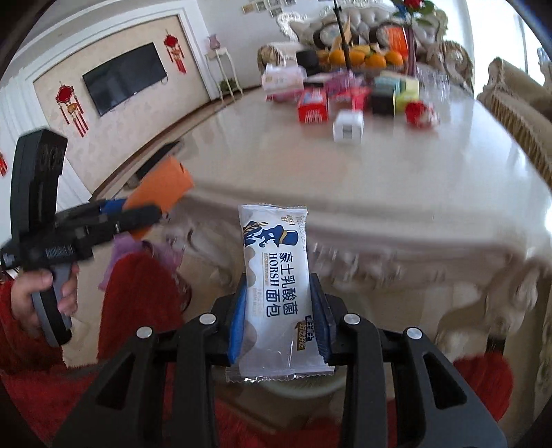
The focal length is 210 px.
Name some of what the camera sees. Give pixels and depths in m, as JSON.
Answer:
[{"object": "white bread wrapper", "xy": [276, 286], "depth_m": 0.104}, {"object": "tissue pack", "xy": [281, 78], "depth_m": 0.548}, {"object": "red paper flower", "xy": [419, 112], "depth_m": 0.223}, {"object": "black box", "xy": [383, 102], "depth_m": 0.265}, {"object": "cream marble table", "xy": [397, 179], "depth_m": 0.180}, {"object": "orange box", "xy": [162, 186], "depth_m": 0.144}]

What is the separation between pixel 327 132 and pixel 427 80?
1.657ft

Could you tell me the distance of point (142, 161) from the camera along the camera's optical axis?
2237 mm

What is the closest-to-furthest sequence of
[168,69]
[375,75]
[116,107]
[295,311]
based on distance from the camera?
[295,311], [375,75], [116,107], [168,69]

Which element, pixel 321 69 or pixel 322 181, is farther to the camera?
pixel 321 69

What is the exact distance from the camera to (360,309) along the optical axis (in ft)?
1.15

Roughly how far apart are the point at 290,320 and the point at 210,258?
19.82 inches

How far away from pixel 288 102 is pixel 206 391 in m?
0.51

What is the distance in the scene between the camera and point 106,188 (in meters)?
2.10

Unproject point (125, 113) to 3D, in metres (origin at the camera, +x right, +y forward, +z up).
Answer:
(-2.078, 1.983, 1.520)

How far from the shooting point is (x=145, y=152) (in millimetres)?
2431

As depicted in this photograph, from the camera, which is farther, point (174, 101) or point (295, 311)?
point (174, 101)

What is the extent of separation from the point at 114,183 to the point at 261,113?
2.71m

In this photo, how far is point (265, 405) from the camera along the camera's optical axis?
16.44 inches

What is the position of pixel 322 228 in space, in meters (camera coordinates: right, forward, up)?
(0.036, 0.177, -0.003)

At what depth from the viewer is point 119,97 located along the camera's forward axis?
5.848 ft

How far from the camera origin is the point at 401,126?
0.25 metres

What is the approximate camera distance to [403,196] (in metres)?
0.16
